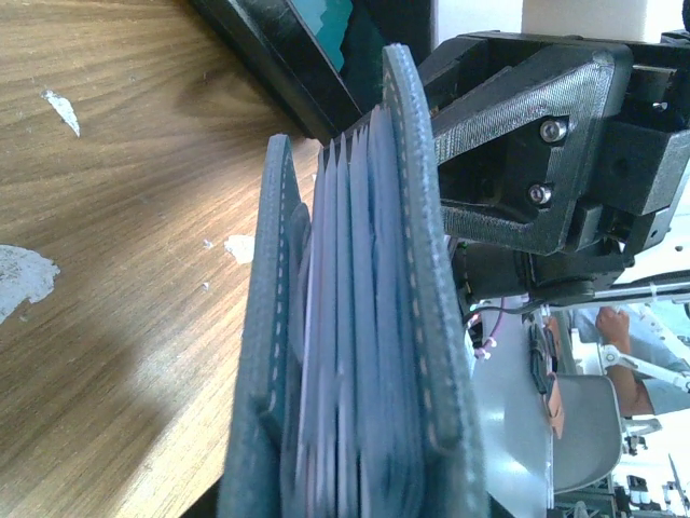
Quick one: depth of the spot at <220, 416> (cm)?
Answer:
16.7 centimetres.
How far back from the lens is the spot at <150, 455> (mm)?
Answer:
Roughly 139 millimetres.
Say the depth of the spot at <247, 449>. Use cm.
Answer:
4.9 centimetres, roughly.
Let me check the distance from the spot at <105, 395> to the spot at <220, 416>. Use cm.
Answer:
roughly 4.8 centimetres
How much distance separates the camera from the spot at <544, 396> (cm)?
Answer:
About 79.6 centimetres from the camera.
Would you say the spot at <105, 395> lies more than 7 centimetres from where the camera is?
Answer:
Yes.
